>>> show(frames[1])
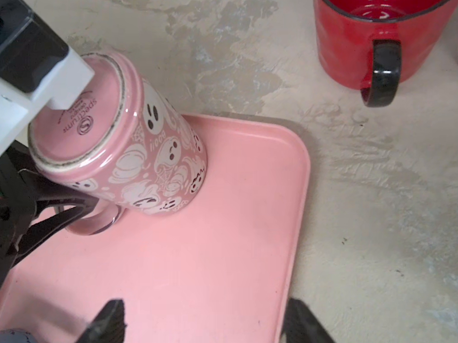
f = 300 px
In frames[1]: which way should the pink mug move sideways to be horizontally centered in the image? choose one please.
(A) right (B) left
A
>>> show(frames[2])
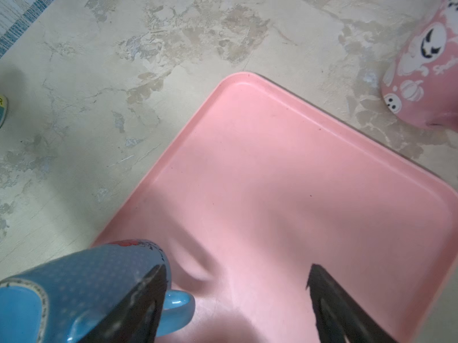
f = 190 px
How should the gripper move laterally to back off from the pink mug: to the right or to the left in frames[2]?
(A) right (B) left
B
